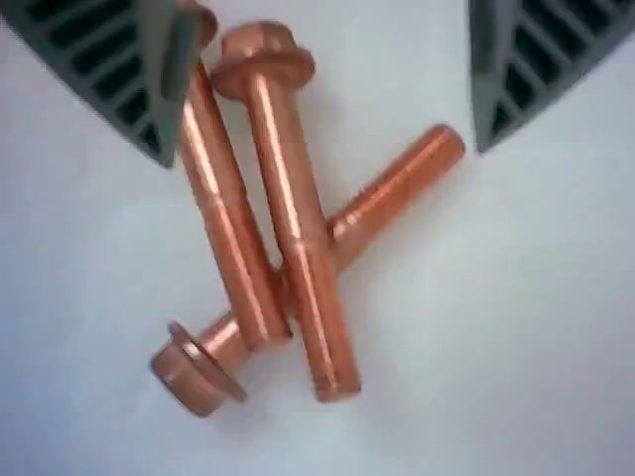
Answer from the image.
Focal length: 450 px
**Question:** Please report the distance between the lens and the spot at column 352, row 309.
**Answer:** 18.9 cm

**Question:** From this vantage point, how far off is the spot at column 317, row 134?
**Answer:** 17.1 cm

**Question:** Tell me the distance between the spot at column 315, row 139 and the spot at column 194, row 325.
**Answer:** 9.0 cm

